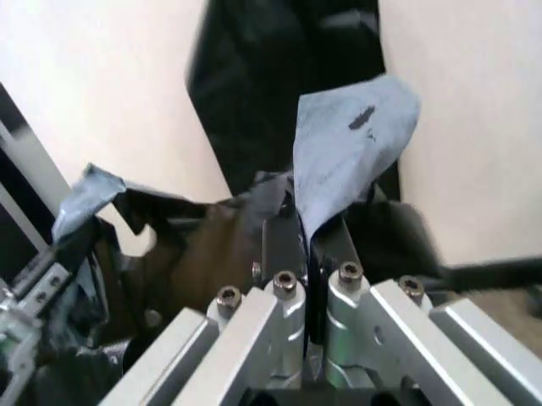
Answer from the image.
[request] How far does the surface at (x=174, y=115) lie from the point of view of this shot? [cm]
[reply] 50.8
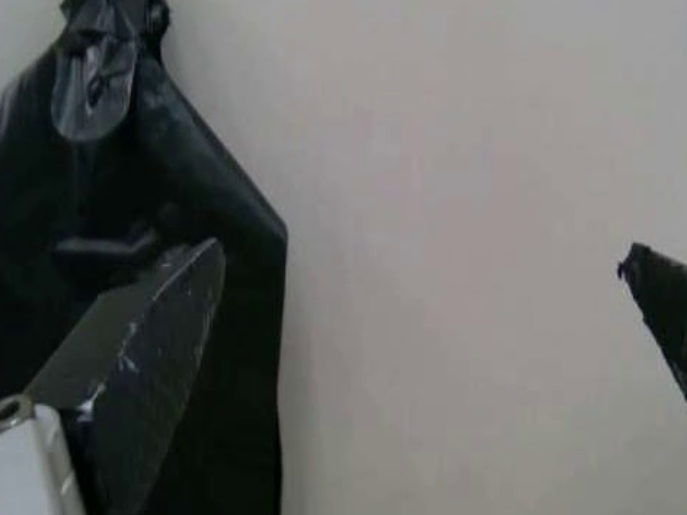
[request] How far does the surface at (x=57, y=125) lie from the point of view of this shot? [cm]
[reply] 34.1
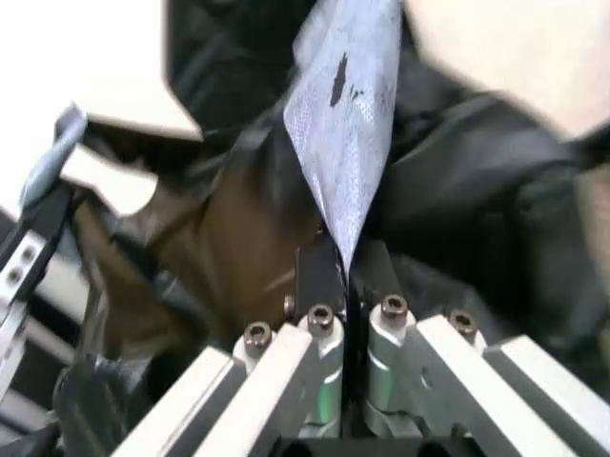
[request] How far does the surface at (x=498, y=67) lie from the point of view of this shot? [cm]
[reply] 40.4
